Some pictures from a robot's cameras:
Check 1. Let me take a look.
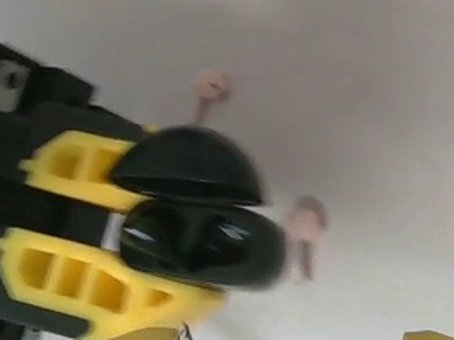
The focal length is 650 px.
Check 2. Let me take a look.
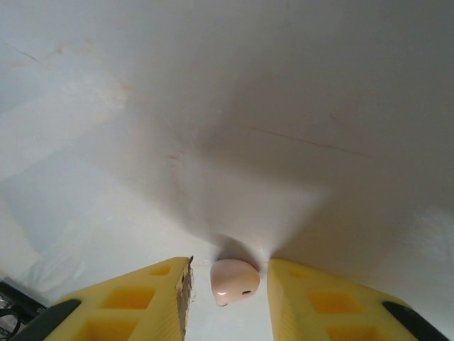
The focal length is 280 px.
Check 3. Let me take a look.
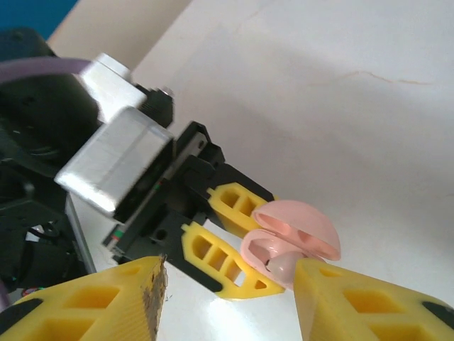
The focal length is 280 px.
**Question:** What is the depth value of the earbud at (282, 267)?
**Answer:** Roughly 13.7 cm

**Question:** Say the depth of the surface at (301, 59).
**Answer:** Roughly 35.3 cm

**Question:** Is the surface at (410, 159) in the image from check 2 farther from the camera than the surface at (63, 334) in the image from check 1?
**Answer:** No

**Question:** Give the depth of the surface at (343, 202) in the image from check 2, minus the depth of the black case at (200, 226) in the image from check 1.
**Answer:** -10.8 cm

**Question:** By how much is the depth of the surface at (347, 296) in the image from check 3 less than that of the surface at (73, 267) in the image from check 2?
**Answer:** 11.4 cm

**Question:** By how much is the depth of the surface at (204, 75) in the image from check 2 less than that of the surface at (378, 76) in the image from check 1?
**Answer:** 21.6 cm

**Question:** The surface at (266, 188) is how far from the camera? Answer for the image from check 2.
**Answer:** Roughly 7.3 cm

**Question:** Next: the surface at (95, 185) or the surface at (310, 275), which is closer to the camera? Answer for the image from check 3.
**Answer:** The surface at (310, 275)

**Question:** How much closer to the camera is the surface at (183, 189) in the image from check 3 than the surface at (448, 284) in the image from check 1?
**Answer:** 7.7 cm

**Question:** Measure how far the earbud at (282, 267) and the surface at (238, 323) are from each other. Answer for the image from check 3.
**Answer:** Roughly 16.1 cm

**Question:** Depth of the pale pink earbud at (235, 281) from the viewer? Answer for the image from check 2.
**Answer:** Roughly 8.9 cm

